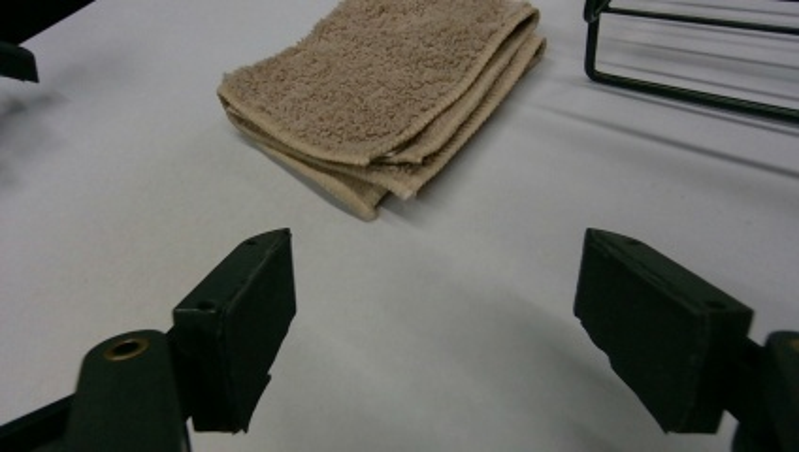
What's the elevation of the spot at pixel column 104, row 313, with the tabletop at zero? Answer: It's 0.000 meters up.
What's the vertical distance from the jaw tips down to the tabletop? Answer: The tips are 0.034 meters up.
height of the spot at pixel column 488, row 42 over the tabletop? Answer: It's 0.019 meters up.
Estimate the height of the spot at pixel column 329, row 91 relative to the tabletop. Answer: Its height is 0.018 meters.
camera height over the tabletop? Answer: The camera is at 0.130 meters.
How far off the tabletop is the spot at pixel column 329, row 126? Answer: It's 0.018 meters up.
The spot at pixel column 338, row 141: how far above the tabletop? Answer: Its height is 0.017 meters.
